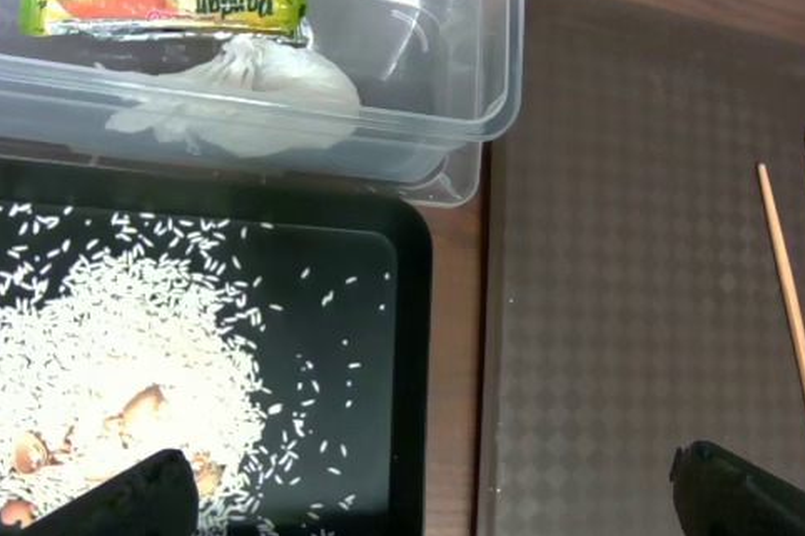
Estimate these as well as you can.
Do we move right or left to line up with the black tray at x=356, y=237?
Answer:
left
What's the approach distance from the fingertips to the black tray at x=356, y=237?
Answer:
21.5 cm forward.
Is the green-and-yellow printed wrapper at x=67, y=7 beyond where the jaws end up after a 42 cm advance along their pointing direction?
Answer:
no
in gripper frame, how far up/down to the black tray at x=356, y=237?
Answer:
The TCP, moving up or down in the gripper's frame to center on the black tray at x=356, y=237, needs to go 3.9 cm down.
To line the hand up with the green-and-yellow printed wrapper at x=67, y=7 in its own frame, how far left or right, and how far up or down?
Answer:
Move the gripper 17.8 cm to the left and 7.8 cm up.
